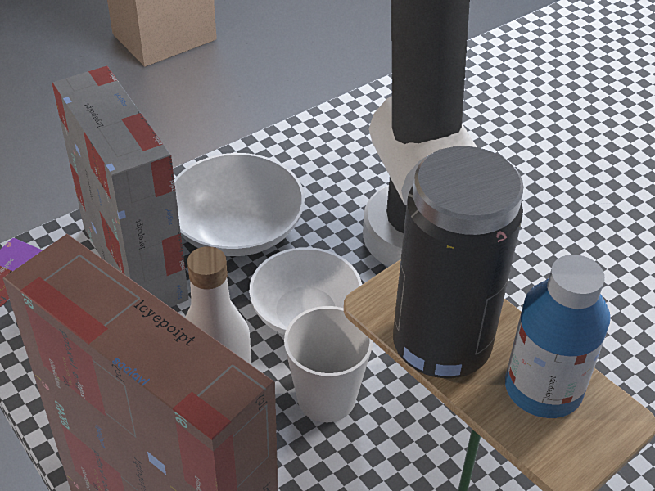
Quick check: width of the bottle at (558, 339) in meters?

0.049 meters

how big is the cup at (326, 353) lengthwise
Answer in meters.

0.108 meters

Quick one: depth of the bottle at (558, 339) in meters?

0.576 meters

